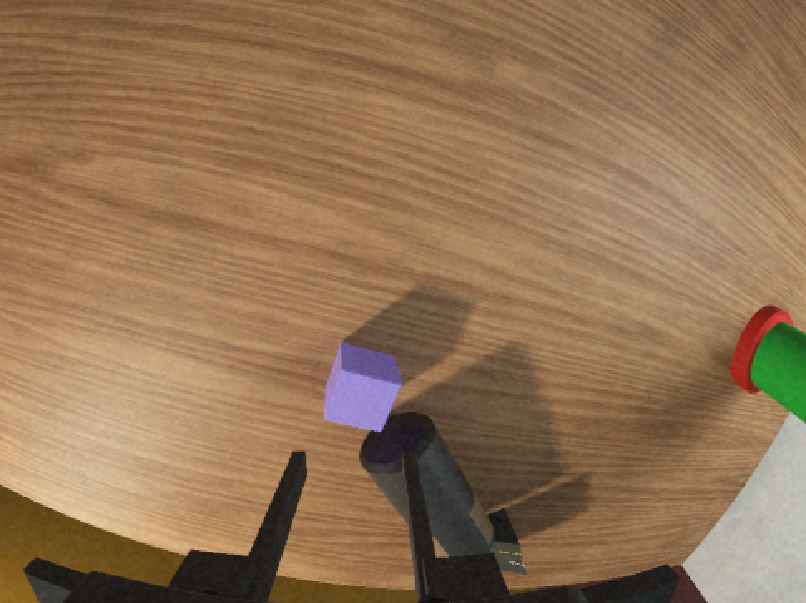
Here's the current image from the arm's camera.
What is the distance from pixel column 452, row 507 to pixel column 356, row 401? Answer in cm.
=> Roughly 10.1 centimetres.
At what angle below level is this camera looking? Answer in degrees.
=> Roughly 69°.
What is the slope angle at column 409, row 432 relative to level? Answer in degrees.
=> Roughly 90°.
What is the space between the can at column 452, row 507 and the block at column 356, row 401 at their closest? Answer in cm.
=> Roughly 1.3 centimetres.
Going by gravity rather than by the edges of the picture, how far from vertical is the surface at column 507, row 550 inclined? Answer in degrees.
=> Roughly 54°.
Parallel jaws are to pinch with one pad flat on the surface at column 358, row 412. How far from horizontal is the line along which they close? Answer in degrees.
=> Roughly 90°.
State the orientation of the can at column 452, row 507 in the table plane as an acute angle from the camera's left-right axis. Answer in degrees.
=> Roughly 64°.
